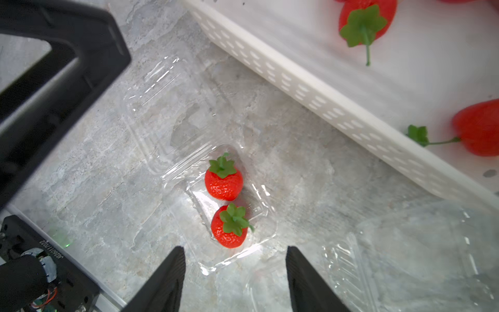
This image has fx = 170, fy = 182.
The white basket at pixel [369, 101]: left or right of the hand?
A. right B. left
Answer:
A
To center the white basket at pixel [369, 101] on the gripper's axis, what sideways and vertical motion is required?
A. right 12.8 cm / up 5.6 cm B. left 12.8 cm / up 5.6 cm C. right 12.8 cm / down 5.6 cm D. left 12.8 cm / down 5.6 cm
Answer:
A
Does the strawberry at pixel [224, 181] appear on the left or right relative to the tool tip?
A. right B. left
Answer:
B
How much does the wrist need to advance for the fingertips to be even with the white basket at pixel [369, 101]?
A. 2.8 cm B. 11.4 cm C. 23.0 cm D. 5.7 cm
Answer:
B
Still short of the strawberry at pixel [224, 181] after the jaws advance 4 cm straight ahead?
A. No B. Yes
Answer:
B
